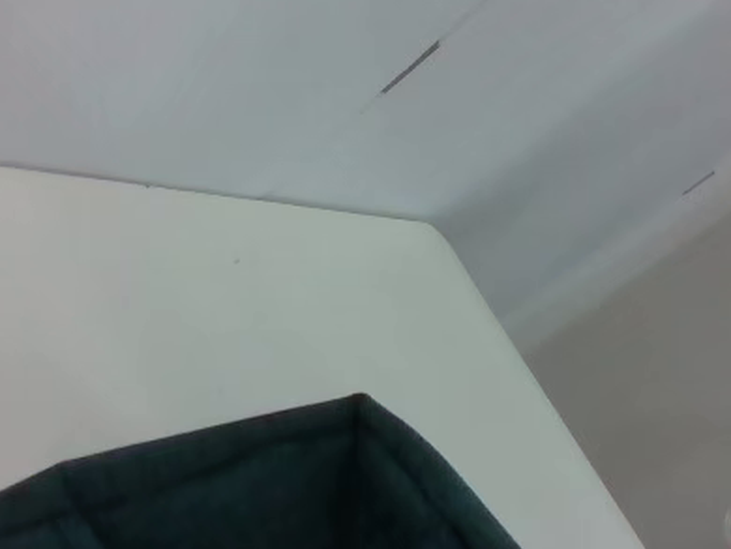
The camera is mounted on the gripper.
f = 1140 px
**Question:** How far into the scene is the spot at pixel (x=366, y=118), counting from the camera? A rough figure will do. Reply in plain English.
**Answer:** The distance from the camera to the spot at pixel (x=366, y=118) comes out to 66 cm.

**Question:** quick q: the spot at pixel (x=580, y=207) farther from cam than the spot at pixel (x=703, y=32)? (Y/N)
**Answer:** Y

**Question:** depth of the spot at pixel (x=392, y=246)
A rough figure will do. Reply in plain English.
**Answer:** Measured from the camera, the spot at pixel (x=392, y=246) is 82 cm away.

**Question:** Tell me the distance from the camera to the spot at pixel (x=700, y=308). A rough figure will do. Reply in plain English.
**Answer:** The spot at pixel (x=700, y=308) sits 149 cm from the camera.

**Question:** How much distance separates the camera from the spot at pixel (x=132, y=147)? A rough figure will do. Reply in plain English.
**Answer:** The spot at pixel (x=132, y=147) is at a depth of 56 cm.

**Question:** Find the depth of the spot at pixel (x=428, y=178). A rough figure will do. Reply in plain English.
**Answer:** The z-distance from the camera to the spot at pixel (x=428, y=178) is 81 cm.

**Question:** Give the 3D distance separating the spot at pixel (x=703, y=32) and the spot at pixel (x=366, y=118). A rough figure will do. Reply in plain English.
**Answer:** The vector from the spot at pixel (x=703, y=32) to the spot at pixel (x=366, y=118) has a length of 30 cm.

